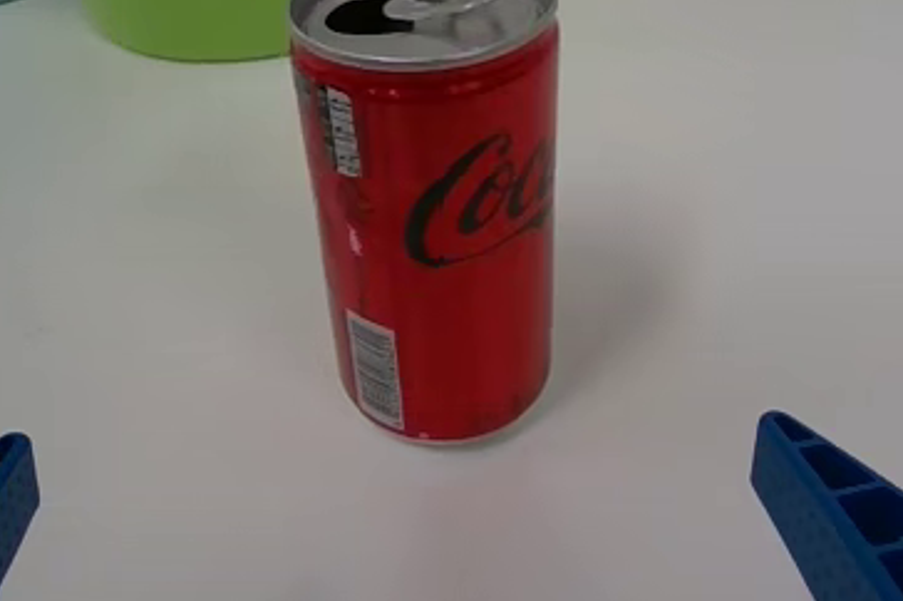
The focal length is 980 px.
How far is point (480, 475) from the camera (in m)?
0.217
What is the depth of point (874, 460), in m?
0.213
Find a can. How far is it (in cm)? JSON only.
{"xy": [427, 187], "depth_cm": 17.9}
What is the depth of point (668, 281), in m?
0.265
